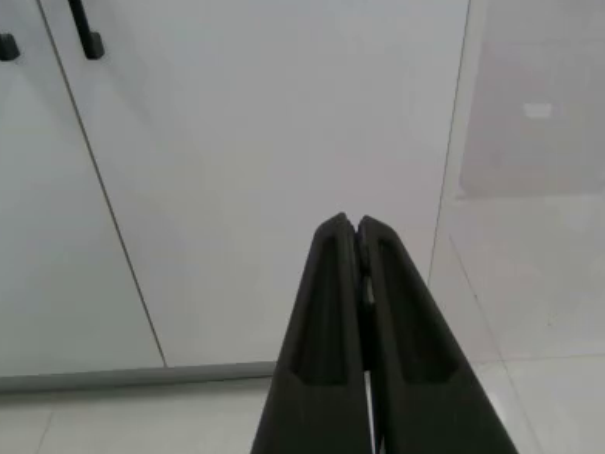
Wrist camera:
I'd like the distance from the camera to the cabinet doors seen at <275, 138>.
A. 0.308m
B. 0.173m
C. 0.547m
D. 0.972m
C
Which one's nearer, the point at <463, 47> or the point at <263, 169>?
A. the point at <463, 47>
B. the point at <263, 169>
A
Which object has the greater depth, the point at <590, 50> or the point at <559, 397>?
A. the point at <559, 397>
B. the point at <590, 50>
B
How far away from the viewer does the point at <476, 244> sit?
A. 1.068m
B. 0.527m
A
